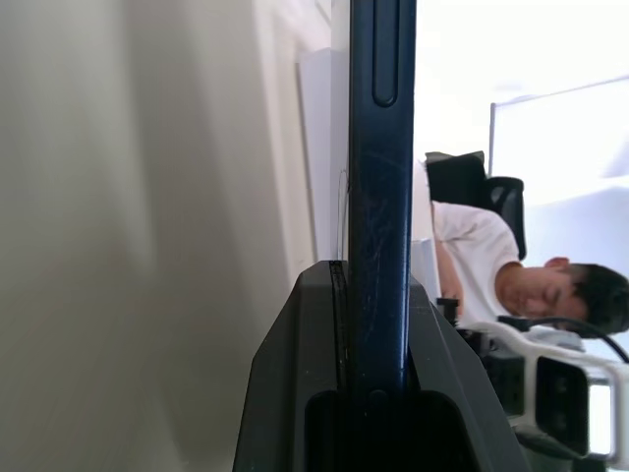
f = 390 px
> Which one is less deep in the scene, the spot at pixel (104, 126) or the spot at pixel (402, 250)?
The spot at pixel (402, 250)
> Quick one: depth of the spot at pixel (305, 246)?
0.188 m
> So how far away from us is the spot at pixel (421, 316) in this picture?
0.073 m
